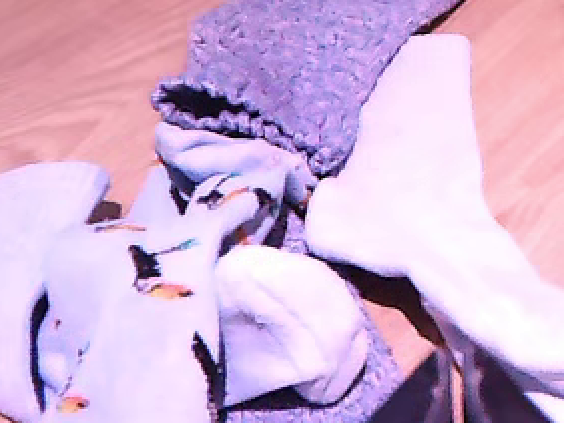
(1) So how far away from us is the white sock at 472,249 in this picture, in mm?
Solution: 336 mm
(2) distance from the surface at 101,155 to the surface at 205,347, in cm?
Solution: 16.4 cm
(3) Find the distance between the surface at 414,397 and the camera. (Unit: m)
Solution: 0.113 m
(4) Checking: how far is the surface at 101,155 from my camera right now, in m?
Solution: 0.409 m
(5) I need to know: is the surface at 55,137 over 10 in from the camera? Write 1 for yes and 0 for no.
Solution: 1
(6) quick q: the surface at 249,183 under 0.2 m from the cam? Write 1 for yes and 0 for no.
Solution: 0
